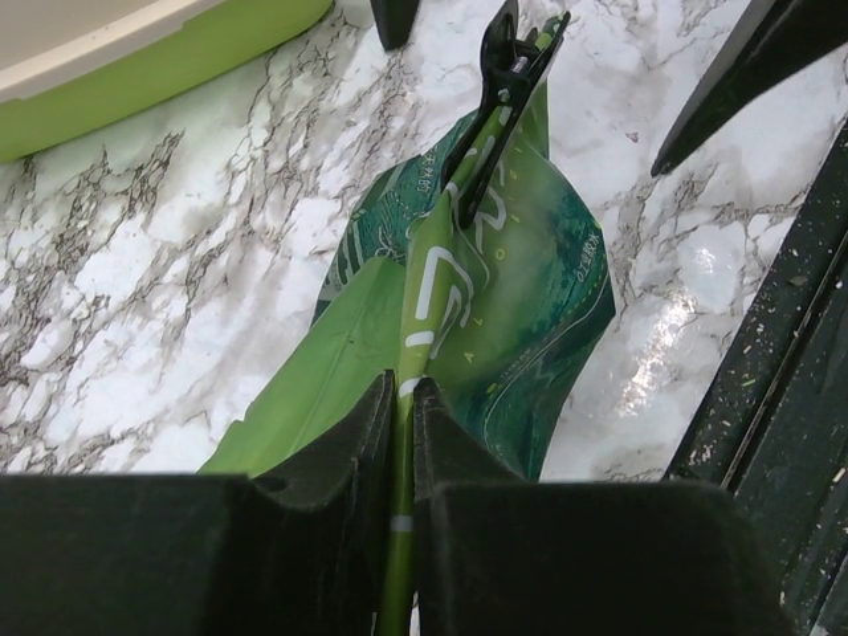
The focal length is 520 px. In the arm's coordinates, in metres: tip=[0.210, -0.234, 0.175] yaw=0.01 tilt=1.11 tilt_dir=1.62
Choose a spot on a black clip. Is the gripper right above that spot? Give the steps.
Black clip: pixel (513, 66)
Spot straight below the gripper: (405, 389)
Gap right in the picture ≈ 0.036 m
Gap up in the picture ≈ 0.104 m
Picture right, in the arm's axes = (cos(yaw), sin(yaw)) = (cos(0.01), sin(0.01)) = (1.000, 0.010)
Picture up, in the arm's axes = (-sin(yaw), cos(yaw)) = (-0.010, 1.000)
Move = gap right · picture right + gap up · picture up = 0.036 · (1.000, 0.010) + 0.104 · (-0.010, 1.000) = (0.035, 0.104) m
New position = tip + move = (0.210, -0.234) + (0.035, 0.104) = (0.245, -0.130) m
Length of the move = √(0.035² + 0.104²) = 0.110 m
Lined up (within 0.02 m)? 0.110 ≥ 0.02, so no
